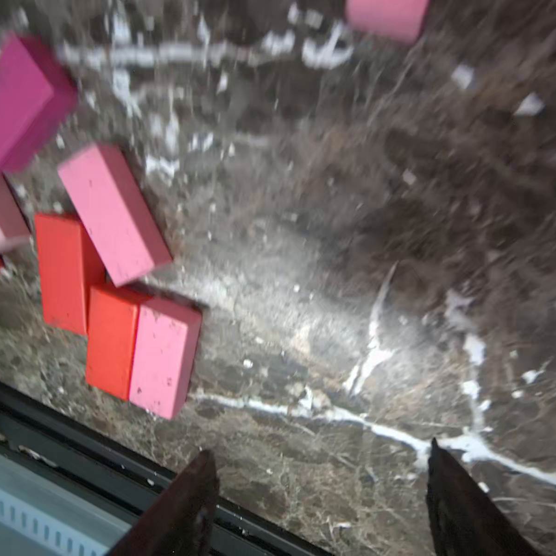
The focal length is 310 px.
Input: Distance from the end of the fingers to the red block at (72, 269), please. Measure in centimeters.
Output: 16.5 cm
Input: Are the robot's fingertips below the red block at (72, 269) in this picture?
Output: yes
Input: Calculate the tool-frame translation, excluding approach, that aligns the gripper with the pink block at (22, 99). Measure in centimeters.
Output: left 14.5 cm, then up 9.6 cm
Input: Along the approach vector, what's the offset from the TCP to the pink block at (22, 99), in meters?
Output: 0.108 m
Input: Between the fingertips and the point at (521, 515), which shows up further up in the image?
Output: the fingertips
